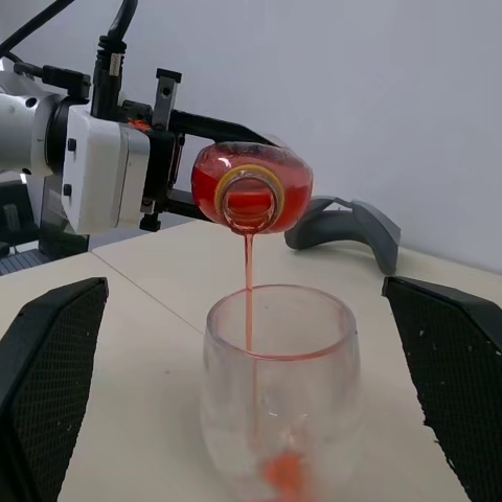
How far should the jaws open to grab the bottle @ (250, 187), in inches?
about 2.3 inches
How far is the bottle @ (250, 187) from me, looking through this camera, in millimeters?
about 191 millimeters
